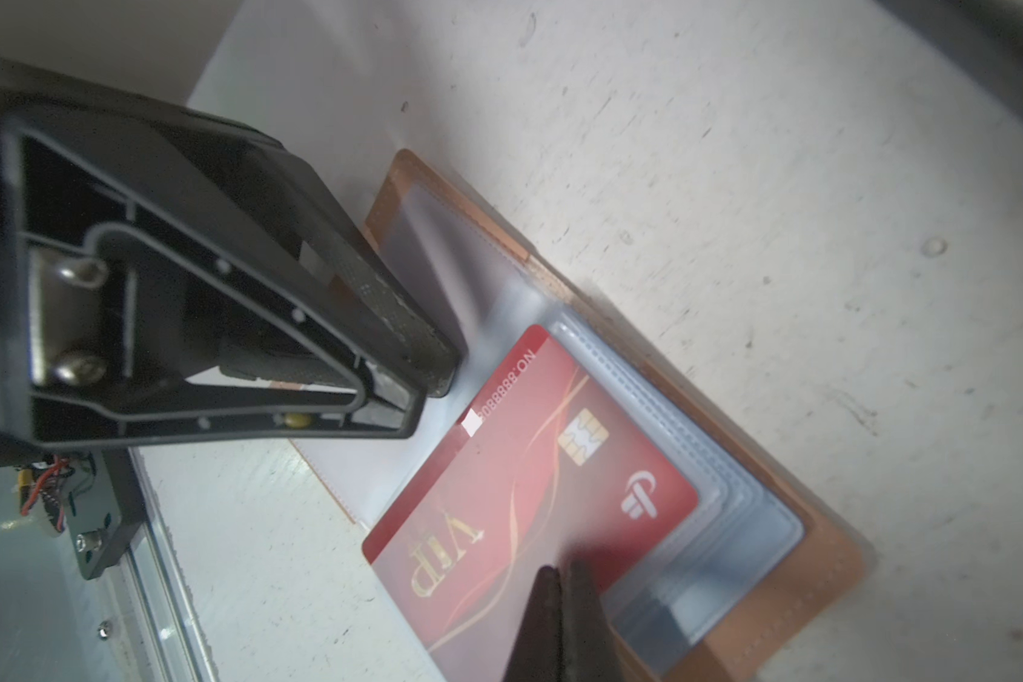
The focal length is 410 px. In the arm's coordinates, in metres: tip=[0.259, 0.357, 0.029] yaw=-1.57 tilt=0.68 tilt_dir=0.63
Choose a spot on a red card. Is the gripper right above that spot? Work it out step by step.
Red card: pixel (546, 483)
Going straight down, the gripper lands at: (574, 565)
Offset right in the image: about -0.003 m
Offset up in the image: about 0.021 m
Image right, in the arm's axes = (cos(yaw), sin(yaw)) = (cos(-1.57), sin(-1.57)) = (0.001, -1.000)
Image up, in the arm's axes = (-sin(yaw), cos(yaw)) = (1.000, 0.001)
Move = offset right * image right + offset up * image up = -0.003 * (0.001, -1.000) + 0.021 * (1.000, 0.001) = (0.021, 0.003) m
Target = tip + move = (0.259, 0.357) + (0.021, 0.003) = (0.280, 0.360) m
Distance to move = sqrt(0.021^2 + 0.003^2) = 0.021 m
Lined up (within 0.02 m)? 0.021 >= 0.02, so no
